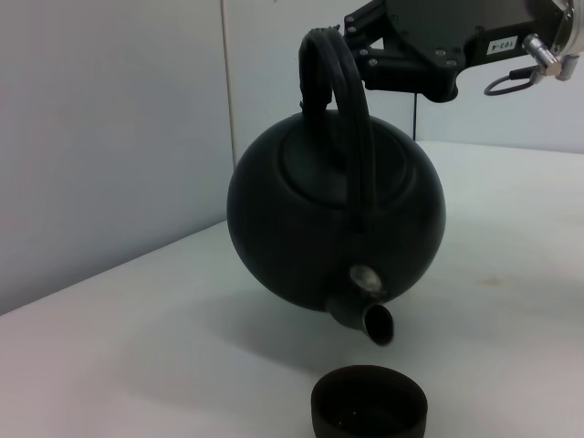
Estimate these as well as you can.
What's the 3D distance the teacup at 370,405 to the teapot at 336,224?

3.6 inches

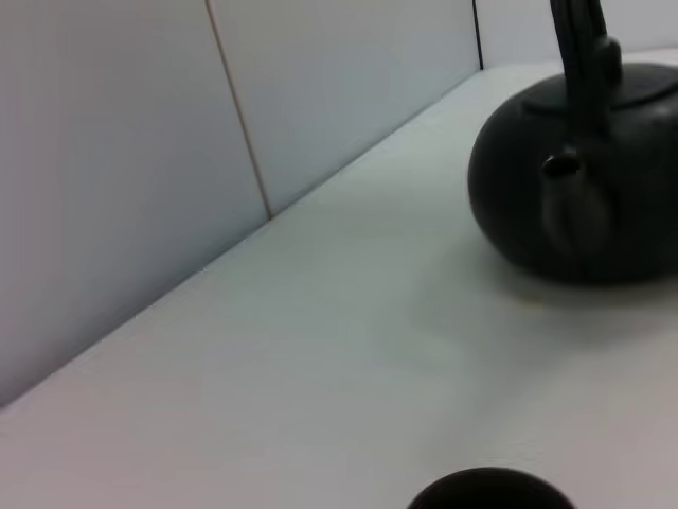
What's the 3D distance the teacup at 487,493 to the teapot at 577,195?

4.8 inches

